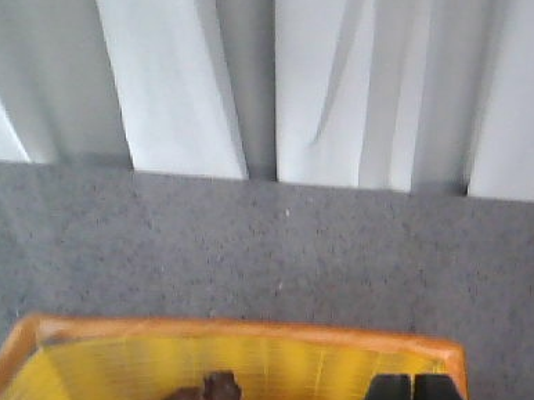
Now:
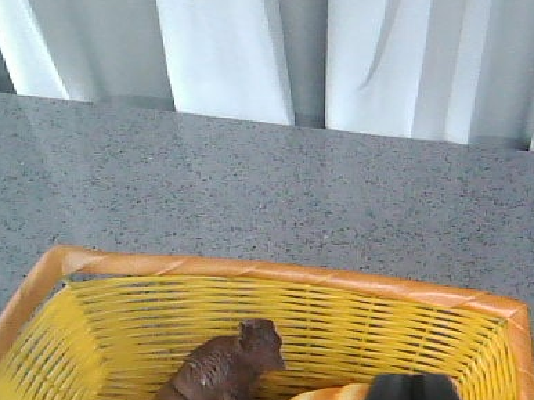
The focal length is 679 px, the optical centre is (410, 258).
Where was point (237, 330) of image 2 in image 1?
[200, 383]
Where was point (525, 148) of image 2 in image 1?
[462, 194]
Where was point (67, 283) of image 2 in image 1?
[40, 348]
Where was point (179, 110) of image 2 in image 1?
[137, 168]
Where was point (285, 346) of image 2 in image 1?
[245, 393]
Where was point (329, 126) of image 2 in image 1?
[281, 180]
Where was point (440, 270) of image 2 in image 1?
[386, 312]
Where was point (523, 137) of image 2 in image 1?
[461, 184]
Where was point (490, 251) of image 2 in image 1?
[431, 291]
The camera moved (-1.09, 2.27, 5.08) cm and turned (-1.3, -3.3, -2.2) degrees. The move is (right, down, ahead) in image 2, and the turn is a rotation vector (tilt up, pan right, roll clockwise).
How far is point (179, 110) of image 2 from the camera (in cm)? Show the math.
Match in image 1: (137, 168)
Lens distortion: small
Corrected for the turn = (137, 168) rotated by (1.3, 3.3, 2.2) degrees = (184, 145)
Parallax in y = 145 - 110 = 35 px
Pixels from centre = 145 - 258 = -113 px
Depth = (focal length · move down - pixels from centre · move ahead) / parallax = (679 · 2.27 - (-113) · 5.08) / 35 = (1541.33 - (-574.04)) / 35 = 2115.37 / 35 = 60.4 cm
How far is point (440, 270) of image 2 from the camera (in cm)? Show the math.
Match in image 1: (386, 312)
Lens distortion: small
Corrected for the turn = (386, 312) rotated by (1.3, 3.3, 2.2) degrees = (423, 296)
Parallax in y = 296 - 270 = 26 px
Pixels from centre = 296 - 258 = 38 px
Depth = (focal length · move down - pixels from centre · move ahead) / parallax = (679 · 2.27 - 38 · 5.08) / 26 = (1541.33 - 193.04) / 26 = 1348.29 / 26 = 51.9 cm
